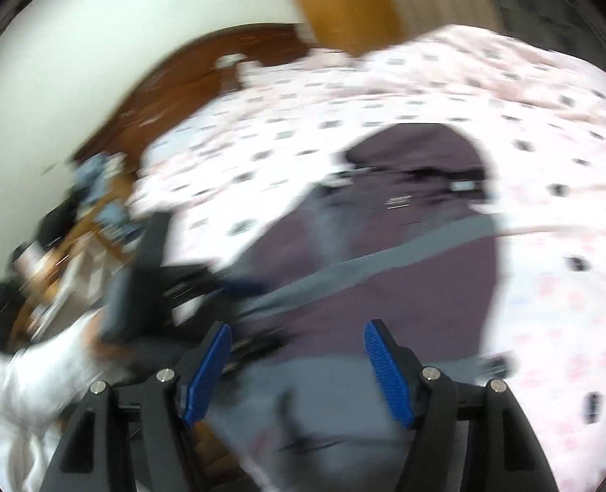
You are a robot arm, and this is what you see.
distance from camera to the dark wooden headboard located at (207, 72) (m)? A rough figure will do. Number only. 1.14
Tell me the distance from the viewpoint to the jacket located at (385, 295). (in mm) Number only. 213
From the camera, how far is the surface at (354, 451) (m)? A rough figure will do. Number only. 0.13
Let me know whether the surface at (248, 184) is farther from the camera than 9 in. yes
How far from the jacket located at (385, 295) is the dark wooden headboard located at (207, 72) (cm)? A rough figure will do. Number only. 156
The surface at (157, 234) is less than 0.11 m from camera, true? no
